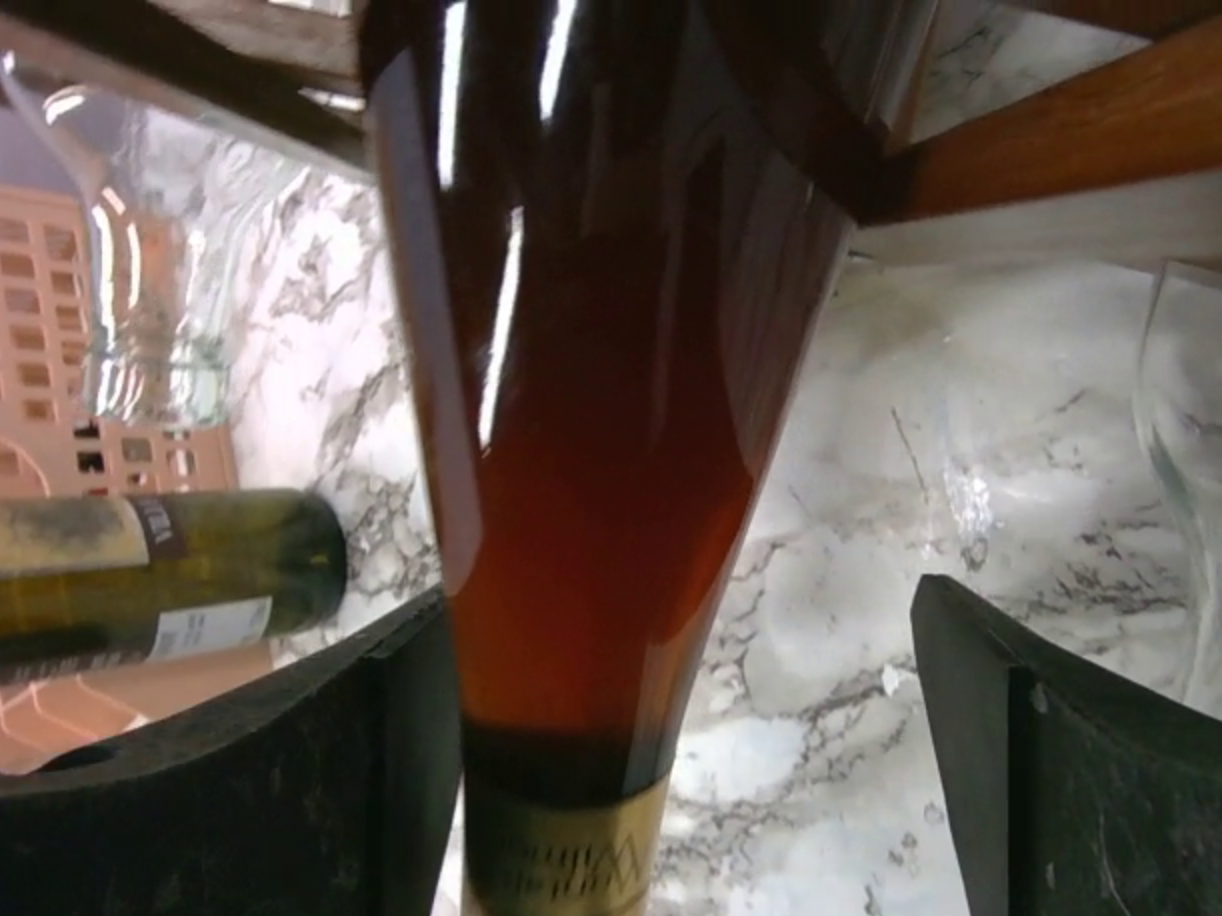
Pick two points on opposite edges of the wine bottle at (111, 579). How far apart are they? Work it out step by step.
Actual size ≈ 6.8 cm
Opposite edges: (108, 499), (116, 665)
Size in the image = √((116 - 108)² + (665 - 499)²) = 166 px
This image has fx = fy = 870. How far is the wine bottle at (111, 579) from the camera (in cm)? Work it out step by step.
Distance from the camera = focal length × actual size / size in the image = 870 × 6.8 / 166 = 35.6 cm
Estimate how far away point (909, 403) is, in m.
0.233
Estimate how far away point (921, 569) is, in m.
0.232
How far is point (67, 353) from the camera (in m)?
0.454
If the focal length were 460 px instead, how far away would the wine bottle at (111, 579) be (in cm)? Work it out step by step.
Distance from the camera = focal length × actual size / size in the image = 460 × 6.8 / 166 = 18.8 cm
